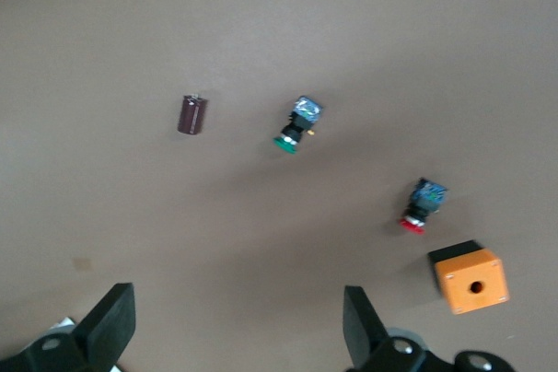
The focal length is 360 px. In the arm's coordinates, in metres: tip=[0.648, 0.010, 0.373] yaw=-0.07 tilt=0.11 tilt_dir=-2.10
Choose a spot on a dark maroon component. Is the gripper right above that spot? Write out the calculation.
Dark maroon component: pixel (194, 106)
Going straight down, the gripper lands at: (268, 149)
Gap right in the image ≈ -0.101 m
Gap up in the image ≈ 0.066 m
Image right, in the arm's axes = (cos(yaw), sin(yaw)) = (cos(-0.07), sin(-0.07)) = (0.998, -0.070)
Image up, in the arm's axes = (-sin(yaw), cos(yaw)) = (0.070, 0.998)
Move = gap right × image right + gap up × image up = -0.101 × (0.998, -0.070) + 0.066 × (0.070, 0.998) = (-0.096, 0.073) m
Goal = tip + move = (0.648, 0.010) + (-0.096, 0.073) = (0.552, 0.083) m
Length of the move = √((-0.096)² + 0.073²) = 0.121 m
Lined up (within 0.02 m)? 0.121 ≥ 0.02, so no
